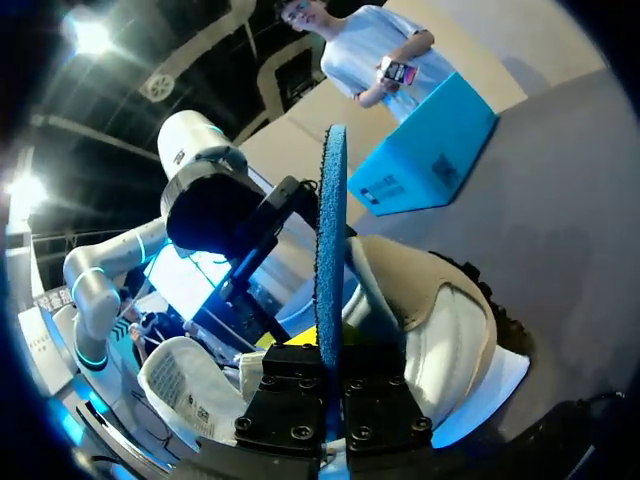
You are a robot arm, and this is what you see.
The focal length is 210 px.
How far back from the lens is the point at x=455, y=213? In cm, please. Around 26.1 centimetres.
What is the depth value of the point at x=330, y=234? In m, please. Around 0.073 metres.
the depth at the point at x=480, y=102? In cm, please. Around 29.2 centimetres.
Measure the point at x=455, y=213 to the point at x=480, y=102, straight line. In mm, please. Around 304 millimetres.
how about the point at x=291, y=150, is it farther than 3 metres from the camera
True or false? False.
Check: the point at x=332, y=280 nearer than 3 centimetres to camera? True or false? False.
